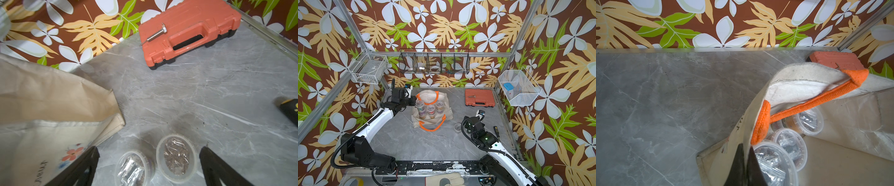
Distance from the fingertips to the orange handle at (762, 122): 3.3 centimetres.
